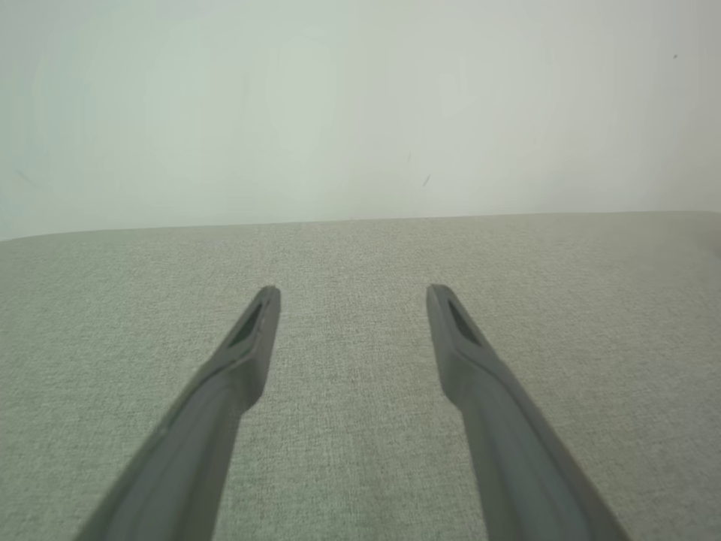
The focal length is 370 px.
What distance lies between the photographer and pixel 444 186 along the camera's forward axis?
24.75 inches

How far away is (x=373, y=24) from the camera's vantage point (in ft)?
1.64

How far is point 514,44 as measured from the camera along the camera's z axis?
0.54 metres

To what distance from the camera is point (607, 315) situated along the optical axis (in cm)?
27.9

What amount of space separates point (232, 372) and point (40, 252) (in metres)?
0.41

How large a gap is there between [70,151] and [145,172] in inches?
4.00

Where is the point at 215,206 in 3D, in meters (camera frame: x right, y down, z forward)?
(-0.229, -0.102, 0.577)

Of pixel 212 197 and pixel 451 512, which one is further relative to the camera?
pixel 212 197

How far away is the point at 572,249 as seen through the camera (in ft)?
1.22

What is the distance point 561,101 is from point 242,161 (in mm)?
510

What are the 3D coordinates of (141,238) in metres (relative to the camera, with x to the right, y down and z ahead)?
(-0.233, -0.034, 0.383)

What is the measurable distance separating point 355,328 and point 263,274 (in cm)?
10.4

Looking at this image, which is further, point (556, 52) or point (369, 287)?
point (556, 52)

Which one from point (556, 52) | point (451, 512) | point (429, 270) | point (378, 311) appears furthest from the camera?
point (556, 52)

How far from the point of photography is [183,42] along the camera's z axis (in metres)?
0.47

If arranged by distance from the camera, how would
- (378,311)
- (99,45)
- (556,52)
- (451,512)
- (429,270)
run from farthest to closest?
(556,52) → (99,45) → (429,270) → (378,311) → (451,512)

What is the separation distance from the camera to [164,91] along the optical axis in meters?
0.49

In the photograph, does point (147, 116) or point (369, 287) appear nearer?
point (369, 287)

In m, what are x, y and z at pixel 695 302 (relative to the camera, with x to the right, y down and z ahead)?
(0.274, 0.026, 0.295)

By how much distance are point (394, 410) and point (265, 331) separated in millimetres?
131

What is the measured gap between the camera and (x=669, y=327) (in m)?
0.27

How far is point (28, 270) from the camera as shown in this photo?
0.32 metres

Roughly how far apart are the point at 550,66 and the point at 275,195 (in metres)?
0.47
